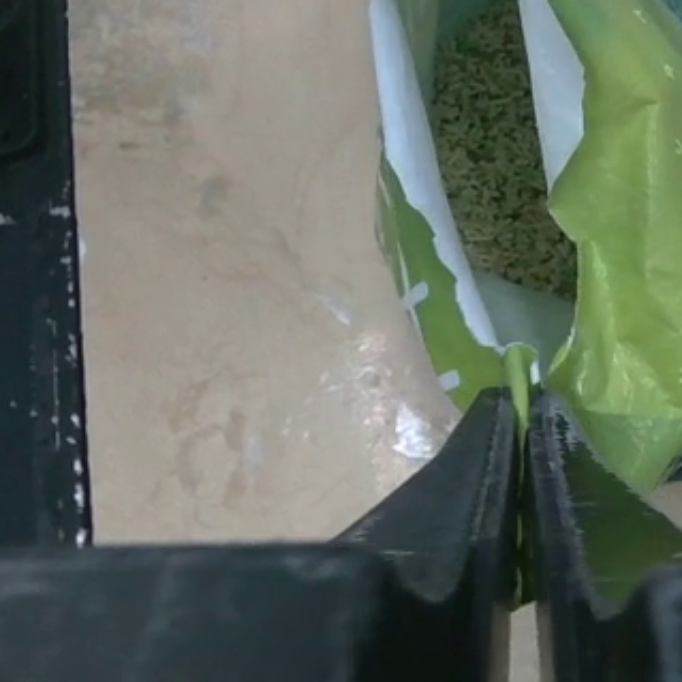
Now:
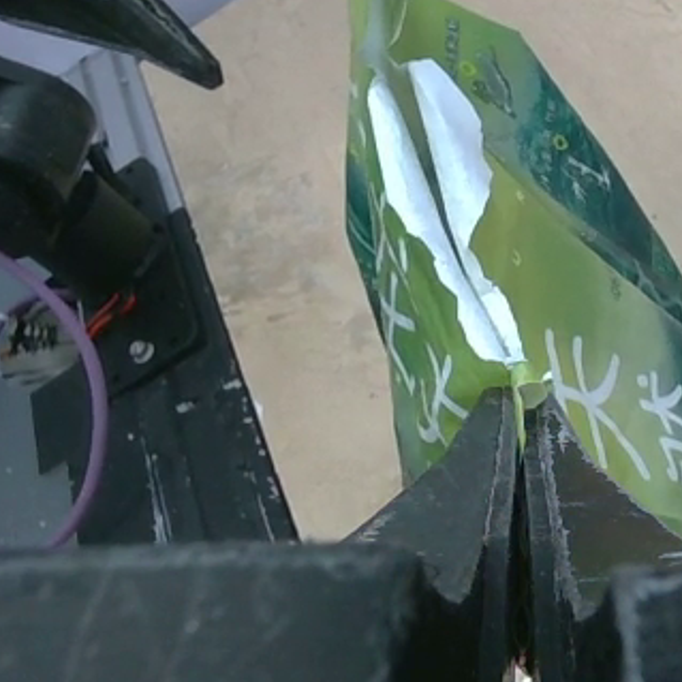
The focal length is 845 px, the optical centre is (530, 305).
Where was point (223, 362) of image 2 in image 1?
[57, 180]
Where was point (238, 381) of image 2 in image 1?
[67, 209]
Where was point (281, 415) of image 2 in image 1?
[102, 265]
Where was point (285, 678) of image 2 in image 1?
on the gripper
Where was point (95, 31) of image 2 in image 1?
out of view
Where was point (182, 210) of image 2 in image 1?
out of view
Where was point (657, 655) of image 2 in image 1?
on the gripper
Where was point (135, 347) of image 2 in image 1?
out of view
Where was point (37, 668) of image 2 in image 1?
on the gripper
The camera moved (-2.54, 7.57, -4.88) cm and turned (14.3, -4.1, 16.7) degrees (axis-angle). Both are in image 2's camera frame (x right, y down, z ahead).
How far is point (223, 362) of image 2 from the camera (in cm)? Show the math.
Same point in image 1: (57, 180)
Lens distortion: small
Corrected for the turn = (57, 180) rotated by (-14.3, 4.1, -16.7) degrees = (142, 520)
Shift in y = 520 − 362 = 158 px
Pixels from centre = 520 − 305 = 215 px
Depth = (focal length × move down − pixels from centre × move ahead) / shift = (845 × 7.57 − 215 × (-4.88)) / 158 = (6396.65 − (-1049.2)) / 158 = 7445.85 / 158 = 47.1 cm
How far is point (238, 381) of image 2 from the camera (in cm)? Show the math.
Same point in image 1: (67, 209)
Lens distortion: small
Corrected for the turn = (67, 209) rotated by (-14.3, 4.1, -16.7) degrees = (156, 545)
Shift in y = 545 − 381 = 164 px
Pixels from centre = 545 − 305 = 240 px
Depth = (focal length × move down − pixels from centre × move ahead) / shift = (845 × 7.57 − 240 × (-4.88)) / 164 = (6396.65 − (-1171.2)) / 164 = 7567.85 / 164 = 46.1 cm
